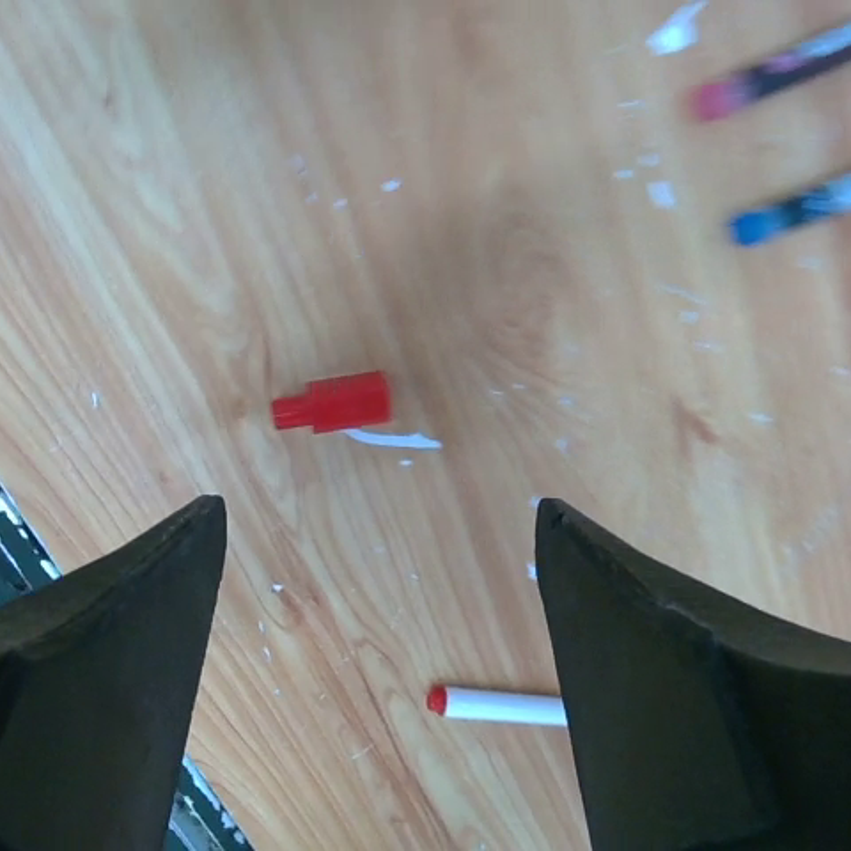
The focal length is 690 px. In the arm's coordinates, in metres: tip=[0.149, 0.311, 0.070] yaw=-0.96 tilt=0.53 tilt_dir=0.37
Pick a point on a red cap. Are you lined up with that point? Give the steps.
Red cap: at (328, 403)
Going straight down, the gripper lands at: (336, 424)
Offset right in the image: about -0.002 m
Offset up in the image: about 0.006 m
Image right, in the arm's axes = (cos(yaw), sin(yaw)) = (cos(-0.96), sin(-0.96)) = (0.574, -0.819)
Image up, in the arm's axes = (-sin(yaw), cos(yaw)) = (0.819, 0.574)
Move = offset right * image right + offset up * image up = -0.002 * (0.574, -0.819) + 0.006 * (0.819, 0.574) = (0.004, 0.005) m
Target = tip + move = (0.149, 0.311) + (0.004, 0.005) = (0.153, 0.316) m
Distance to move = sqrt(0.004^2 + 0.005^2) = 0.006 m
Lined up (within 0.02 m)? 0.006 < 0.02, so yes
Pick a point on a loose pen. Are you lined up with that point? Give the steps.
Loose pen: at (500, 708)
Going straight down, the gripper lands at: (336, 424)
Offset right in the image: about 0.056 m
Offset up in the image: about -0.110 m
Image right, in the arm's axes = (cos(yaw), sin(yaw)) = (cos(-0.96), sin(-0.96)) = (0.574, -0.819)
Image up, in the arm's axes = (-sin(yaw), cos(yaw)) = (0.819, 0.574)
Move = offset right * image right + offset up * image up = 0.056 * (0.574, -0.819) + (-0.110) * (0.819, 0.574) = (-0.058, -0.109) m
Target = tip + move = (0.149, 0.311) + (-0.058, -0.109) = (0.091, 0.202) m
Distance to move = sqrt((-0.058)^2 + (-0.109)^2) = 0.123 m
Lined up (within 0.02 m)? 0.123 >= 0.02, so no
